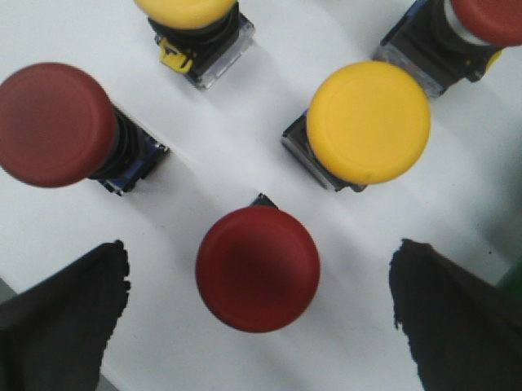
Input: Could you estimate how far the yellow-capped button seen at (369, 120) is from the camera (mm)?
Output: 124 millimeters.
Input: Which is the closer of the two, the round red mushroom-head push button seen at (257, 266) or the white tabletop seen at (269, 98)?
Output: The round red mushroom-head push button.
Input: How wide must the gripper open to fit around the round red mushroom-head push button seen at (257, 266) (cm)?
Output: 3.8 centimeters.
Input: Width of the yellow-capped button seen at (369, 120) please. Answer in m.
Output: 0.039 meters.
